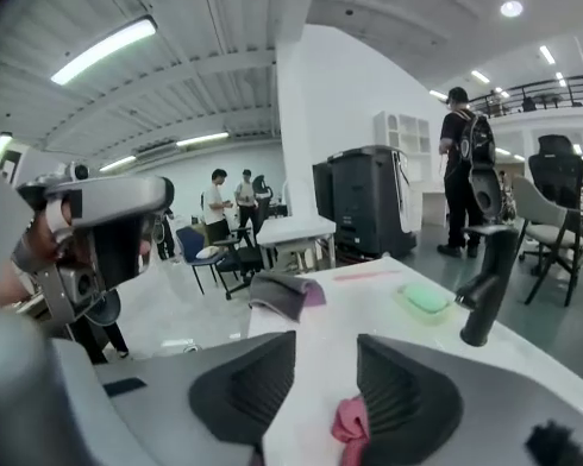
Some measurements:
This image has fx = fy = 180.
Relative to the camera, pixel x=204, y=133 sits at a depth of 360.8 cm.
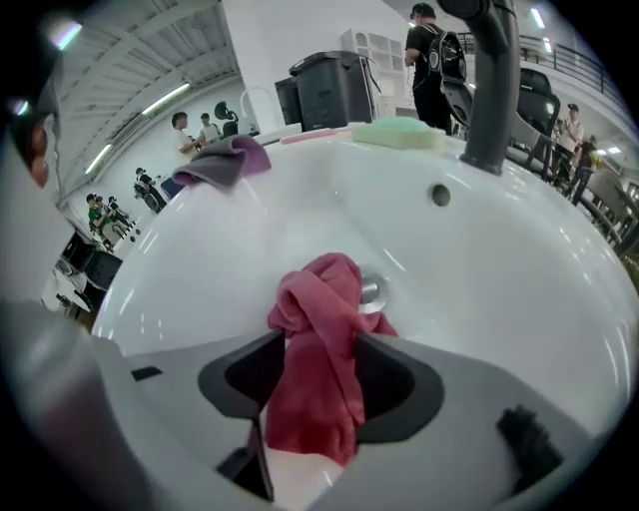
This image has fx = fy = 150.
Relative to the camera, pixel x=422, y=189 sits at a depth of 12.4 cm.
